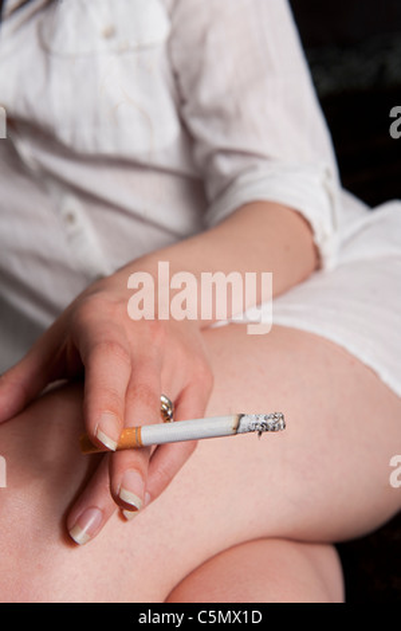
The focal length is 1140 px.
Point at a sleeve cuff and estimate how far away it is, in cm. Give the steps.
Pixel: (291, 195)
Edge pixels: (230, 184), (337, 214)
Size in the image = sqrt((337 - 230)^2 + (214 - 184)^2) = 111 px
Actual size: about 5.5 cm
Depth = focal length * actual size / size in the image = 1140 * 5.5 / 111 = 56.5 cm
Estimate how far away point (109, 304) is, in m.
0.41
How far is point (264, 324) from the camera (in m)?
0.49
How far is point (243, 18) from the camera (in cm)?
57.6
